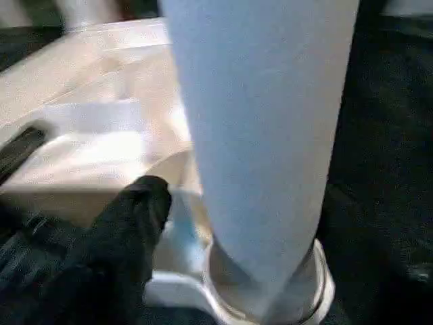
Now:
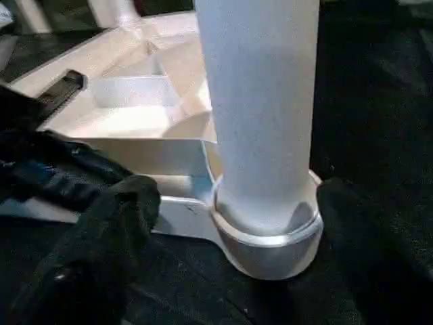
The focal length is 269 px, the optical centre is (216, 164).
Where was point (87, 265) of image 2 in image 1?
on the gripper
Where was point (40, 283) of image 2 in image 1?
on the gripper
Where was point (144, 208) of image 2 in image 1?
on the gripper
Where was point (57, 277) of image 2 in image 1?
on the gripper
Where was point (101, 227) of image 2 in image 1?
on the gripper
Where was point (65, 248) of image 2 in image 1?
on the gripper
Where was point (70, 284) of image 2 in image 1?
on the gripper
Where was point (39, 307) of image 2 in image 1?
on the gripper
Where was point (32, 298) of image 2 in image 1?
on the gripper
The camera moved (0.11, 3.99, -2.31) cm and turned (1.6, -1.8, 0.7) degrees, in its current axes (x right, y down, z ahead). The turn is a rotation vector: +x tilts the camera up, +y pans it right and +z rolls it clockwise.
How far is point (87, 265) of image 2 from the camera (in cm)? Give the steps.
In image 1: it moves with the camera, so can't triangulate
Depth ≈ 6.2 cm
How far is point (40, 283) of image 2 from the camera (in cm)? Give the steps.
In image 1: it moves with the camera, so can't triangulate
Depth ≈ 5.5 cm
